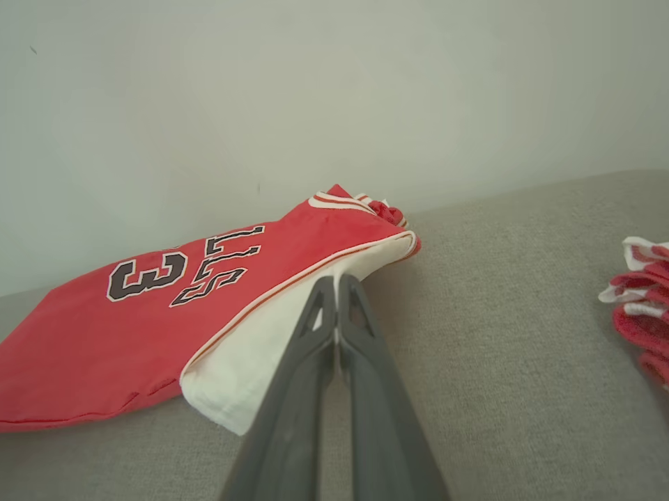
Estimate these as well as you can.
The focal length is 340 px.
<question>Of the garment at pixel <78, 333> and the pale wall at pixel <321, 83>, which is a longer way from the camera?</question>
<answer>That's the pale wall.</answer>
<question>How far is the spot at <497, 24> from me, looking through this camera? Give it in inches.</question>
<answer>Somewhere near 14.7 in.</answer>
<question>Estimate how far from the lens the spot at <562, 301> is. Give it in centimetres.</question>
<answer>The spot at <562, 301> sits about 21.9 cm away.</answer>
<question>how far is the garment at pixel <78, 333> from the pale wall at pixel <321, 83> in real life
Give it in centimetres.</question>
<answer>Roughly 36.3 cm in a straight line.</answer>
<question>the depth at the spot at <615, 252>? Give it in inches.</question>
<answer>Its depth is about 9.6 in.</answer>
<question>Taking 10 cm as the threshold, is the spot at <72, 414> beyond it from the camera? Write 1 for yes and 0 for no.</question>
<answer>1</answer>
